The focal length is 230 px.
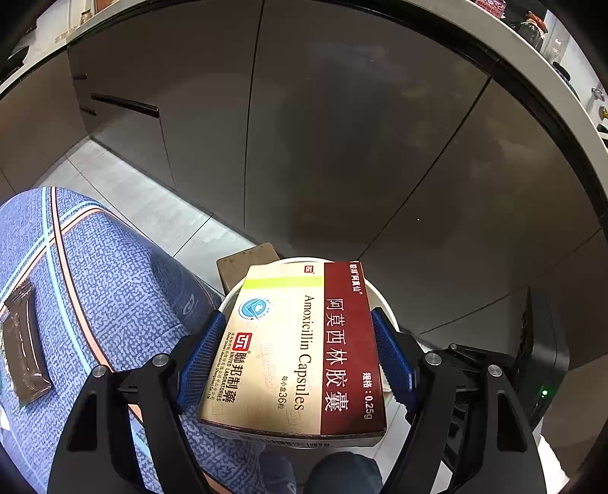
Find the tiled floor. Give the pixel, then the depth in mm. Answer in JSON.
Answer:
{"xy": [152, 201], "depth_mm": 774}

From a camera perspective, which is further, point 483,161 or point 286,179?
point 286,179

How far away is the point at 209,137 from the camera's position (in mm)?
474

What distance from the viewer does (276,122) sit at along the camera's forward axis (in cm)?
36.6

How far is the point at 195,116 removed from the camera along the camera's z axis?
1.432ft

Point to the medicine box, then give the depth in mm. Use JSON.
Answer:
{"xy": [293, 353], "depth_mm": 92}

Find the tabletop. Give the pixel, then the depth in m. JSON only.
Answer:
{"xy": [114, 285], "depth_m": 0.099}

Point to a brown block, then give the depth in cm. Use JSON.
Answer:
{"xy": [243, 262], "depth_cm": 50.0}

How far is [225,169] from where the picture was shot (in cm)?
53.9

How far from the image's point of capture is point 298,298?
4.64 inches

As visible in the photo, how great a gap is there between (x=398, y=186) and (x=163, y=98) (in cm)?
59.3

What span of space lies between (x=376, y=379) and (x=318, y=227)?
46.7cm

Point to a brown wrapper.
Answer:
[23,342]

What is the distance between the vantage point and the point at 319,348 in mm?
93

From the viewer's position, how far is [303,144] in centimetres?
38.0

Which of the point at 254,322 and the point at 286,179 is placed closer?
the point at 254,322

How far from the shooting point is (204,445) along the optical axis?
0.07 meters

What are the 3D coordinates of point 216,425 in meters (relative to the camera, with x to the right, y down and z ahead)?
(-0.031, 0.065, 0.068)

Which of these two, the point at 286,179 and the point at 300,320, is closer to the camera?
the point at 300,320

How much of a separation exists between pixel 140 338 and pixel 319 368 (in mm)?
87

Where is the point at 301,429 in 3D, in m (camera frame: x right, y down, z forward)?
(0.001, 0.061, 0.065)

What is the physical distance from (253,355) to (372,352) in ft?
0.17
